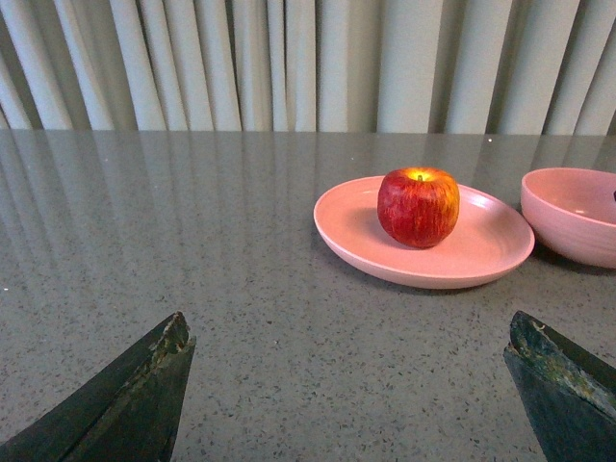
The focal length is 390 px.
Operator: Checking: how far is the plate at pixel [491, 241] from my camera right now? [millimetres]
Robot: around 357mm
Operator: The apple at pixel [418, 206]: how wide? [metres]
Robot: around 0.067m
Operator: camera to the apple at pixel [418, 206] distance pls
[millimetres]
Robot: around 312mm
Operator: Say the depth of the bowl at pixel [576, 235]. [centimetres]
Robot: around 30.2cm
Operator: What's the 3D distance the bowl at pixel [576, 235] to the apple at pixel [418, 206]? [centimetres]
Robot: around 12.6cm
